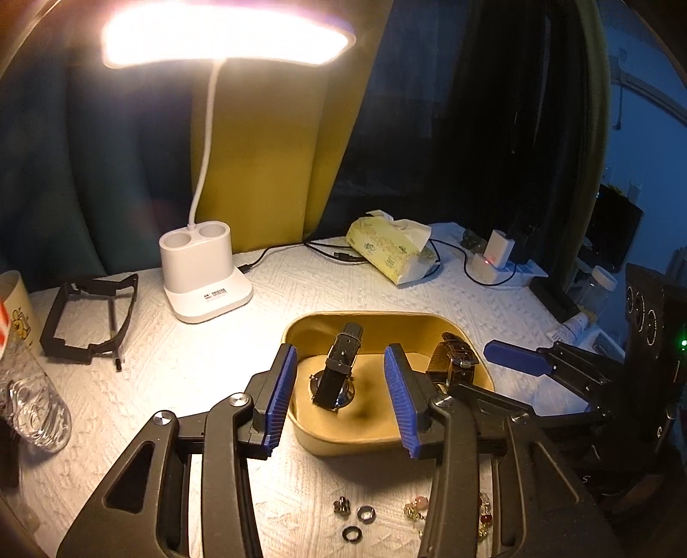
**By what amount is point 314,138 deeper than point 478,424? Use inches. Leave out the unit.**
9.5

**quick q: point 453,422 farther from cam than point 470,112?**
No

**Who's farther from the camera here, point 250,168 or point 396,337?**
point 250,168

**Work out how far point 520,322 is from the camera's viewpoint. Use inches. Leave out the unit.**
13.3

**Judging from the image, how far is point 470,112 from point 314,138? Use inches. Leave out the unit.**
32.1

